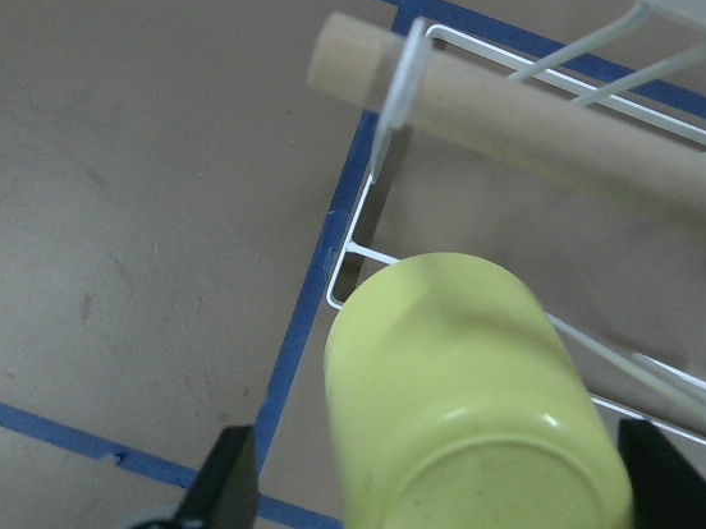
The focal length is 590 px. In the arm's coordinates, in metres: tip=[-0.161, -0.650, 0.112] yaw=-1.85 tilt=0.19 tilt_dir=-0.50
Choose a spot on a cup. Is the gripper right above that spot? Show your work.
Cup: pixel (470, 414)
Where the gripper would land: (432, 436)
Offset right in the image ≈ 0.002 m
Offset up in the image ≈ 0.018 m
Image right, in the arm's axes = (cos(yaw), sin(yaw)) = (cos(-1.85), sin(-1.85)) = (-0.276, -0.961)
Image up, in the arm's axes = (-sin(yaw), cos(yaw)) = (0.961, -0.276)
Move = offset right × image right + offset up × image up = 0.002 × (-0.276, -0.961) + 0.018 × (0.961, -0.276) = (0.017, -0.007) m
Target = tip + move = (-0.161, -0.650) + (0.017, -0.007) = (-0.144, -0.657) m
Length of the move = √(0.017² + (-0.007)²) = 0.018 m
Lined up (within 0.02 m)? 0.018 < 0.02, so yes
